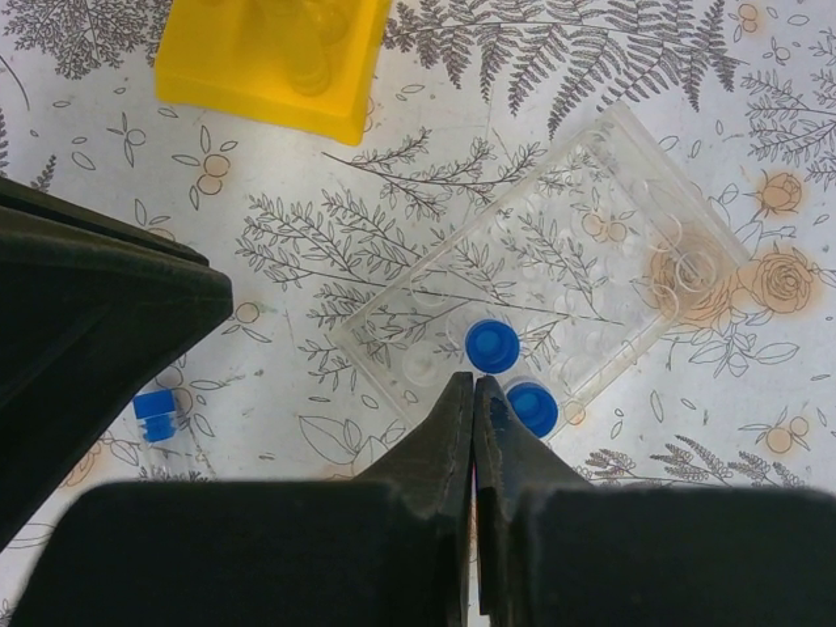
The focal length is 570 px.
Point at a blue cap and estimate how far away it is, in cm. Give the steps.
Position in the image: (490, 338)
Endpoints: (465, 346), (519, 346)
Apparent size = 519 - 465 = 54 px
True size ≈ 1.3 cm
Depth = focal length × true size / apparent size = 570 × 1.3 / 54 = 13.7 cm
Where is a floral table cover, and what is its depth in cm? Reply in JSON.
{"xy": [834, 109], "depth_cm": 25.4}
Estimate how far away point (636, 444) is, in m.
0.23
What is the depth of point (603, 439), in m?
0.23
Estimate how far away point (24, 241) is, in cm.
7.5
